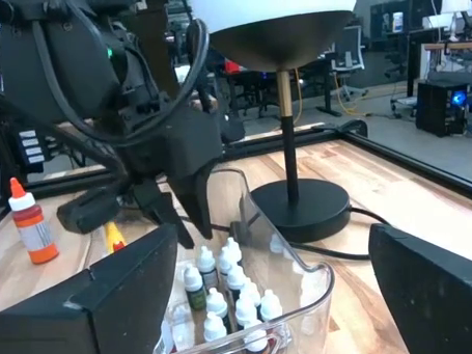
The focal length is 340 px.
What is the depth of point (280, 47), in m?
0.356
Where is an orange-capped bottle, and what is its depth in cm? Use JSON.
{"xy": [28, 214], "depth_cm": 43.7}
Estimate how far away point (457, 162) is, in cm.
268.2
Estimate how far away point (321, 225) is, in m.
0.422
